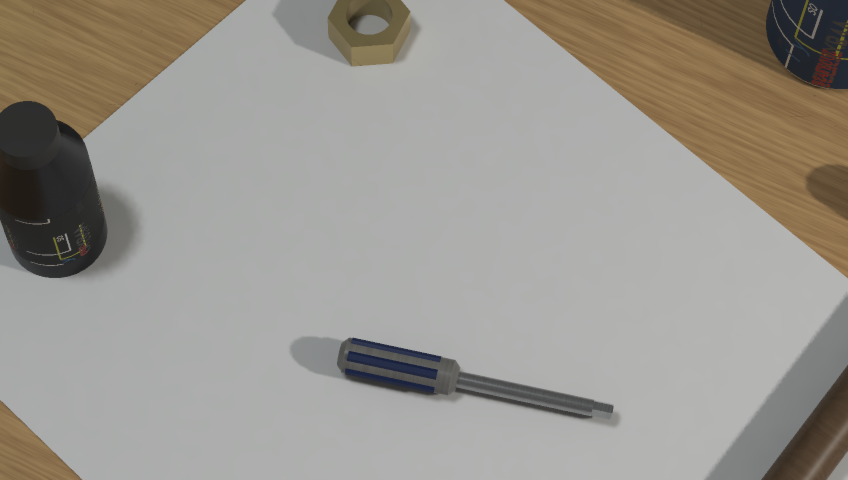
Q: Can you measure the nut at 372,44 to the screwdriver at 449,377?
[1] 780mm [2] 489mm [3] 307mm [4] 192mm
A: 4
Q: Length of the straight line joining pixel 42,136 and the bottle at 48,193?
[1] 67mm [2] 32mm
A: 2
Q: what is distance of the bottle at 48,193 to the camera
[1] 1018mm [2] 376mm [3] 229mm [4] 619mm
A: 1
Q: Work out how far the screwdriver at 449,377 is from the camera's viewpoint.
[1] 652mm [2] 1052mm
A: 2
Q: Work out how far the nut at 372,44 is from the camera's viewpoint.
[1] 1131mm [2] 780mm [3] 1641mm
A: 1
